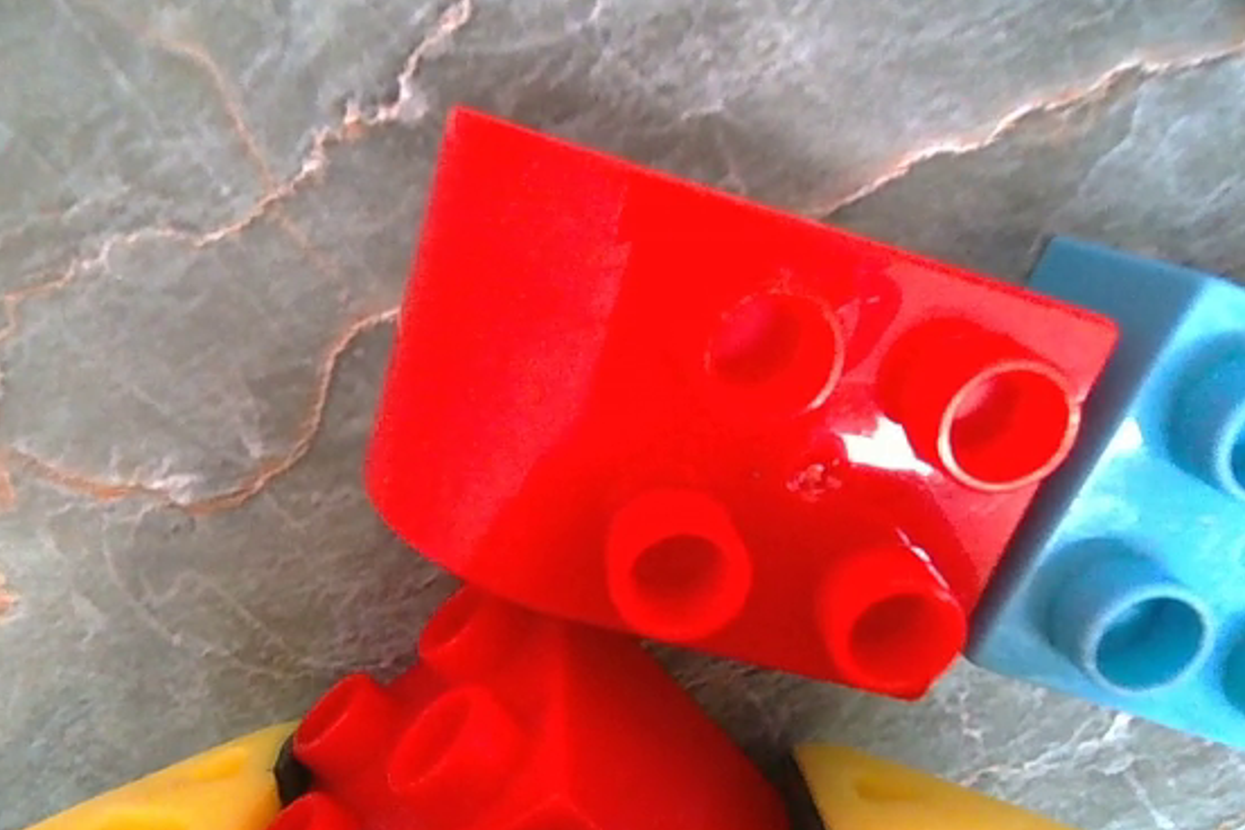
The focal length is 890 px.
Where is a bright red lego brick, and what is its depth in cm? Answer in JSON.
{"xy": [686, 413], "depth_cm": 6.0}
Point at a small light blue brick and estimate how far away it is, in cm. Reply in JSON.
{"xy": [1137, 587], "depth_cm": 6.1}
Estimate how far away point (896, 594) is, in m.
0.062
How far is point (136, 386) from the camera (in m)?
0.078
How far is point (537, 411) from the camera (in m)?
0.061
